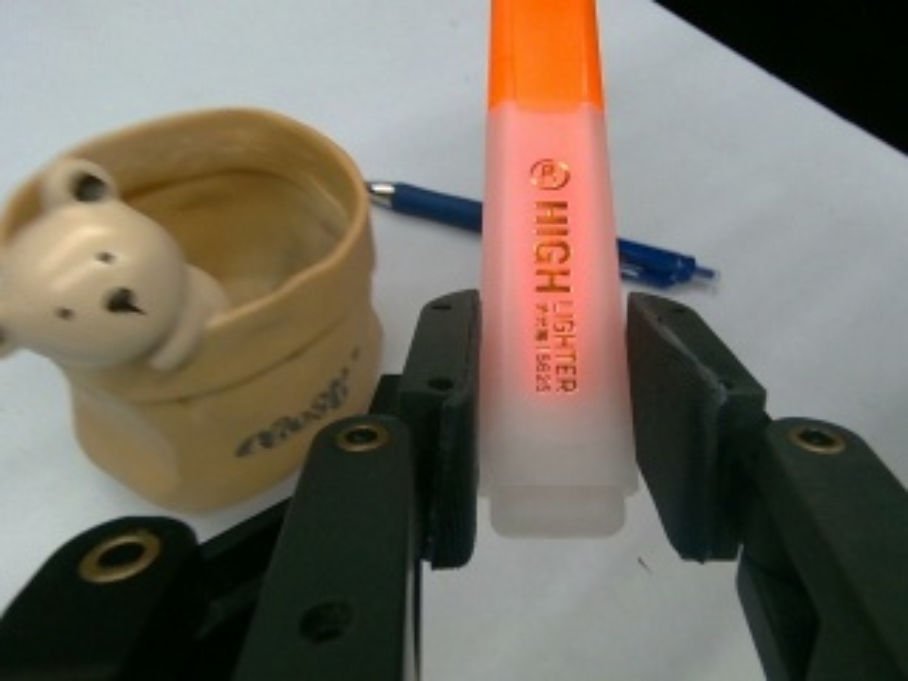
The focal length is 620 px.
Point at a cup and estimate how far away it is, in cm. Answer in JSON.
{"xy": [222, 353], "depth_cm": 12.3}
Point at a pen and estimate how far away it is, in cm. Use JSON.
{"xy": [449, 208], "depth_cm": 24.4}
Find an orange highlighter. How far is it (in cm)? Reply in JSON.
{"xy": [546, 268], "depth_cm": 9.9}
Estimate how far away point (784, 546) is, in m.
0.069
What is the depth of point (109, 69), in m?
0.274
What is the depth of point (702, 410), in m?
0.079
